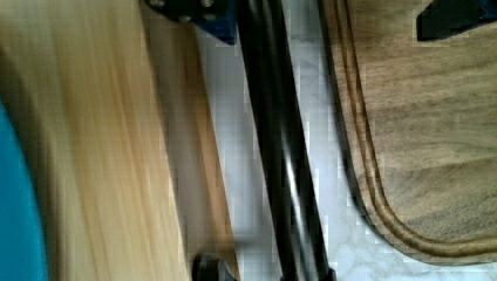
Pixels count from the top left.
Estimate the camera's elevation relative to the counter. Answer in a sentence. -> The lens's height over the counter is 24.5 centimeters.
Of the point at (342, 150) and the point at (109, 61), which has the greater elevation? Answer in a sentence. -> Of the point at (342, 150) and the point at (109, 61), the point at (109, 61) is higher.
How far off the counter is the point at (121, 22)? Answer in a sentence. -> Relative to the counter, the height of the point at (121, 22) is 12.6 centimeters.
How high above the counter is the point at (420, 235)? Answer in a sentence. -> Measured up from the counter, the point at (420, 235) is at 1.7 centimeters.
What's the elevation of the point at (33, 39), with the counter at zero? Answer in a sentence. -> Relative to the counter, the height of the point at (33, 39) is 12.6 centimeters.
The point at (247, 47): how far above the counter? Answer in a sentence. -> Relative to the counter, the height of the point at (247, 47) is 8.5 centimeters.
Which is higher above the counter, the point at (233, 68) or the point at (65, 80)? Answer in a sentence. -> Of the point at (233, 68) and the point at (65, 80), the point at (65, 80) is higher.
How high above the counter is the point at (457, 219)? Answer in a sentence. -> Relative to the counter, the height of the point at (457, 219) is 1.8 centimeters.
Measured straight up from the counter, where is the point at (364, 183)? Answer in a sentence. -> Measured up from the counter, the point at (364, 183) is at 1.7 centimeters.
